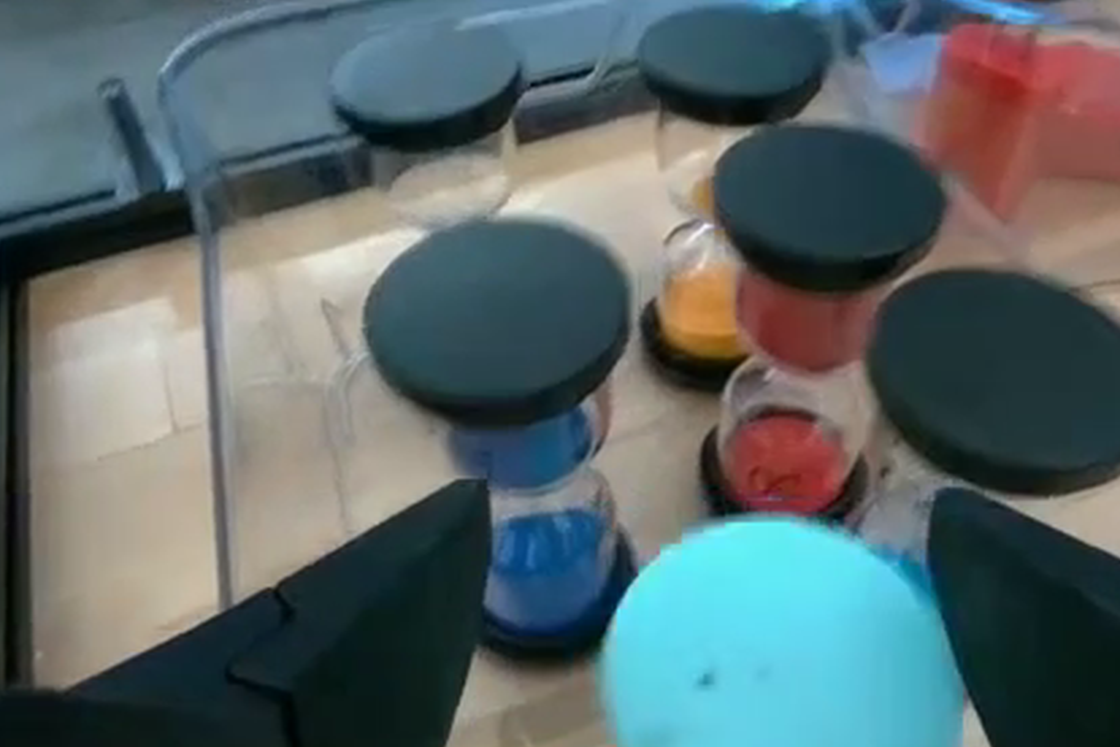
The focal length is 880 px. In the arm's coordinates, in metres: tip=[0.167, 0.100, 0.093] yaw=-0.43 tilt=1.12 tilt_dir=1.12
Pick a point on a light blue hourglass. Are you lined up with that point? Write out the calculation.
Light blue hourglass: pixel (783, 667)
Where the gripper would land if lowered straight down: (696, 573)
Error right in the picture ≈ 0.010 m
Error up in the picture ≈ -0.013 m
Picture right, in the arm's axes = (cos(yaw), sin(yaw)) = (cos(-0.43), sin(-0.43)) = (0.909, -0.417)
Picture up, in the arm's axes = (-sin(yaw), cos(yaw)) = (0.417, 0.909)
Move = error right × picture right + error up × picture up = 0.010 × (0.909, -0.417) + (-0.013) × (0.417, 0.909) = (0.004, -0.016) m
New position = tip + move = (0.167, 0.100) + (0.004, -0.016) = (0.171, 0.084) m
Distance to move = √(0.004² + (-0.016)²) = 0.016 m
Lined up (within 0.02 m)? 0.016 < 0.02, so yes
